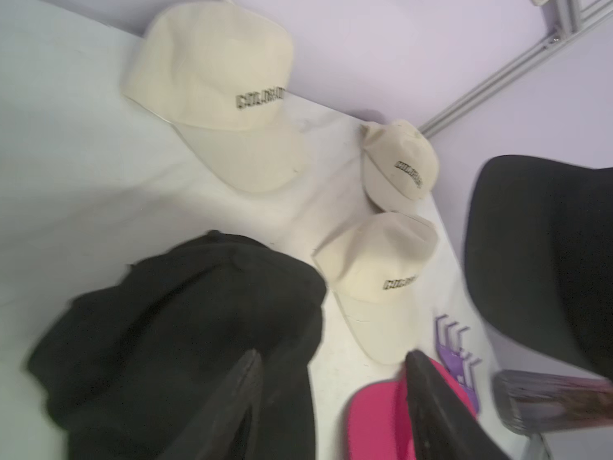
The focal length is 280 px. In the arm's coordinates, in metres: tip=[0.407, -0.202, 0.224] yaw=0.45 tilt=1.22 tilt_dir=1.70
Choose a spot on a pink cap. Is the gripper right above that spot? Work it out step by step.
Pink cap: pixel (377, 421)
Spot straight below the gripper: (170, 400)
Error right in the image ≈ 0.227 m
Error up in the image ≈ -0.012 m
Image right, in the arm's axes = (cos(yaw), sin(yaw)) = (cos(0.45), sin(0.45)) = (0.900, 0.435)
Image up, in the arm's axes = (-sin(yaw), cos(yaw)) = (-0.435, 0.900)
Move = error right × image right + error up × image up = 0.227 × (0.900, 0.435) + (-0.012) × (-0.435, 0.900) = (0.210, 0.088) m
Target = tip + move = (0.407, -0.202) + (0.210, 0.088) = (0.617, -0.114) m
Distance to move = √(0.210² + 0.088²) = 0.228 m
Lined up (within 0.02 m)? 0.228 ≥ 0.02, so no
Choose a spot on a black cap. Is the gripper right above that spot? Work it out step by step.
Black cap: pixel (131, 363)
Spot straight below the gripper: (170, 400)
Error right in the image ≈ -0.048 m
Error up in the image ≈ 0.010 m
Image right, in the arm's axes = (cos(yaw), sin(yaw)) = (cos(0.45), sin(0.45)) = (0.900, 0.435)
Image up, in the arm's axes = (-sin(yaw), cos(yaw)) = (-0.435, 0.900)
Move = error right × image right + error up × image up = -0.048 × (0.900, 0.435) + 0.010 × (-0.435, 0.900) = (-0.048, -0.012) m
Target = tip + move = (0.407, -0.202) + (-0.048, -0.012) = (0.359, -0.214) m
Distance to move = √((-0.048)² + (-0.012)²) = 0.049 m
Lined up (within 0.02 m)? 0.049 ≥ 0.02, so no
